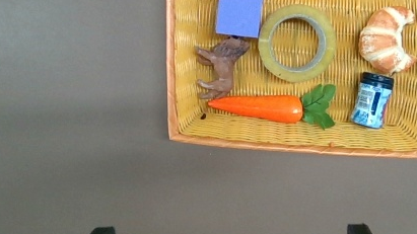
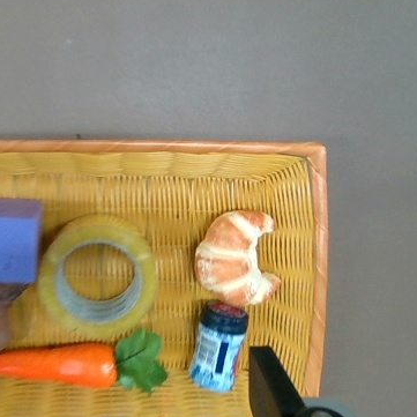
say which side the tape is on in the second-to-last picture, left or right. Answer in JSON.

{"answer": "right"}

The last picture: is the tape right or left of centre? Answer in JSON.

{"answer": "left"}

